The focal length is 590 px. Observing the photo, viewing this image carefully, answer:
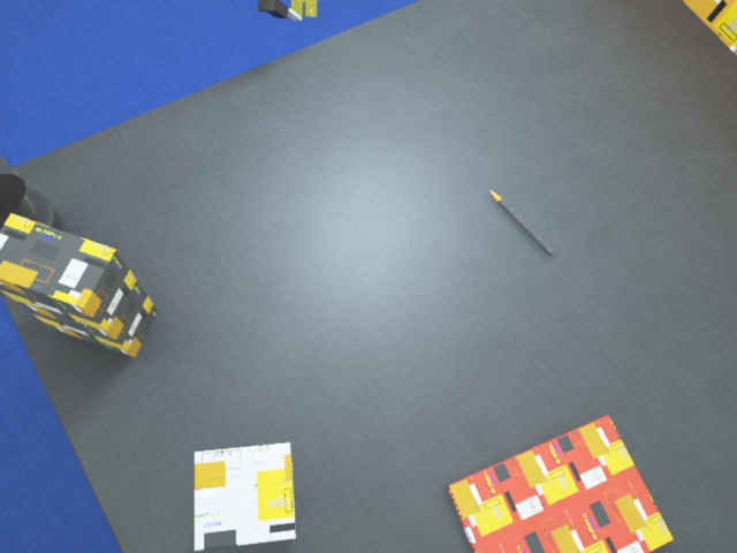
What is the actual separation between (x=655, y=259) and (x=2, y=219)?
2.627 feet

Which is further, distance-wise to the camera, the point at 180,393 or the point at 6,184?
the point at 180,393

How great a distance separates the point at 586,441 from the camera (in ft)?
2.23

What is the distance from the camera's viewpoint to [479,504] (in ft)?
2.10

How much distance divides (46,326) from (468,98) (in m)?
0.63

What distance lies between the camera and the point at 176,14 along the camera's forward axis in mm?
1728

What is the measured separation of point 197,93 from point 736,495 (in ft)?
2.78

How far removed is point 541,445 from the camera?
0.67m

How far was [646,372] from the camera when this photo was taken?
0.73 metres

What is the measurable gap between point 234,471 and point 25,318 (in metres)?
0.39

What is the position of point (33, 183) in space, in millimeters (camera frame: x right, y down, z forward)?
(-417, -116, 732)

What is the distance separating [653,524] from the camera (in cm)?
65.2

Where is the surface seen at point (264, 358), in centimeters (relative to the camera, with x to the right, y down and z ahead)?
(-12.1, 9.6, 68.4)

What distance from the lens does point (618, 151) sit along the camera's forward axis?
2.805ft

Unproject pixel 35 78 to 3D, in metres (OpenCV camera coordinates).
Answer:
(-0.904, -0.536, 1.592)

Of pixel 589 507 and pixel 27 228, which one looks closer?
pixel 27 228

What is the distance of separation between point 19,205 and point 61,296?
19.9 centimetres

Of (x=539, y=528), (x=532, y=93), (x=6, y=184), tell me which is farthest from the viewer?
(x=532, y=93)

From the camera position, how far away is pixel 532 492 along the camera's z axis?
0.65 metres

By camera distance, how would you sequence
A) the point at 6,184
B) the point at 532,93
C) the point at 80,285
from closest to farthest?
the point at 80,285, the point at 6,184, the point at 532,93

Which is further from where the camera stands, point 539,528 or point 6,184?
point 539,528

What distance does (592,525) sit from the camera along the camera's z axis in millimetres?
644

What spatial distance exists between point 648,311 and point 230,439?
0.55 m
